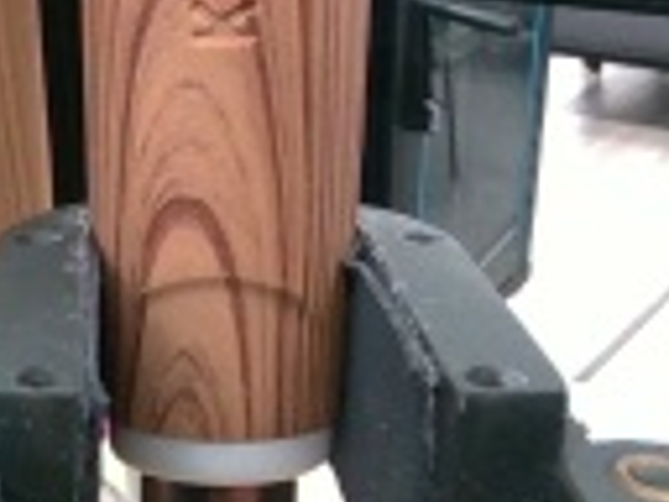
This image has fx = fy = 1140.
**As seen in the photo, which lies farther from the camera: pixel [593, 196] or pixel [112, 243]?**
pixel [593, 196]

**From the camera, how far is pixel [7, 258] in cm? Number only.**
9.4

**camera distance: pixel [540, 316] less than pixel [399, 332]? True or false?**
False

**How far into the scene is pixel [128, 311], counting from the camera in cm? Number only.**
9.6

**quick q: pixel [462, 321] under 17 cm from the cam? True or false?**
True

